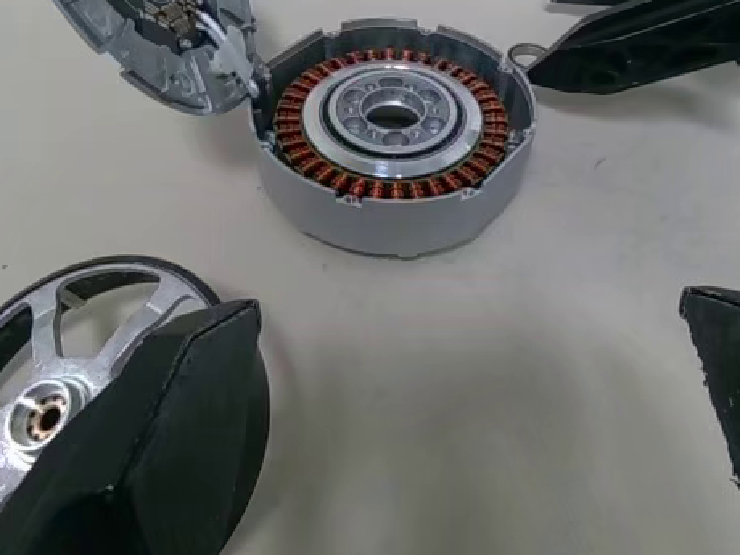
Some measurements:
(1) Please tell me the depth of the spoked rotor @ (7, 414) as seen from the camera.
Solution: Around 13.7 centimetres
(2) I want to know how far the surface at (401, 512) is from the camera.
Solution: Around 15.6 centimetres
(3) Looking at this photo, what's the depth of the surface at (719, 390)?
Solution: Around 9.2 centimetres
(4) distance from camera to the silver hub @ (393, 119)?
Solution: Around 20.3 centimetres
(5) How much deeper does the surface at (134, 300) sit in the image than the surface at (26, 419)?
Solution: Around 3.0 centimetres
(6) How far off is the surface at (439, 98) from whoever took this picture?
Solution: Around 20.0 centimetres
